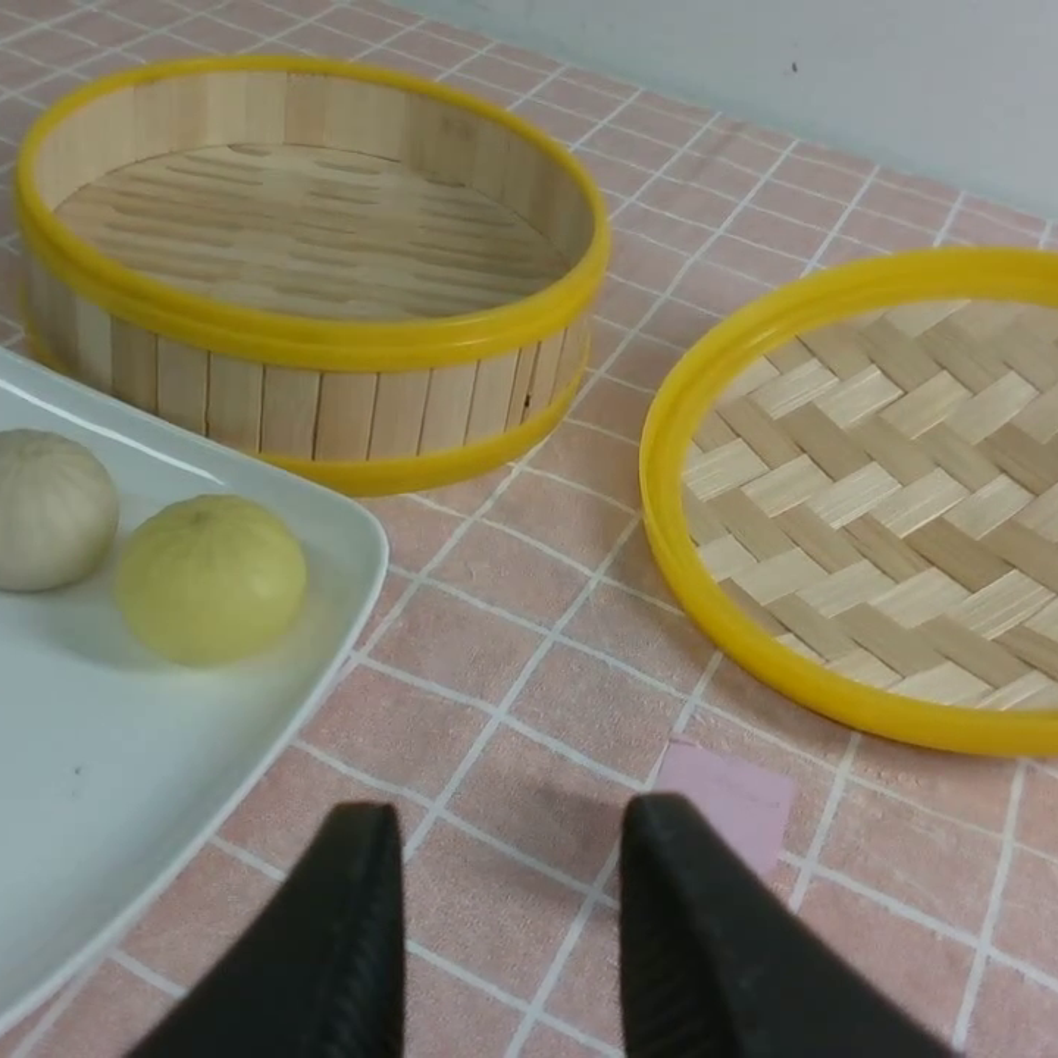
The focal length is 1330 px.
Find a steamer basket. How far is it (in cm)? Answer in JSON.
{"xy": [319, 237], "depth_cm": 55.6}
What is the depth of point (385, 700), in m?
0.399
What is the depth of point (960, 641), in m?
0.425
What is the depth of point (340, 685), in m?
0.401
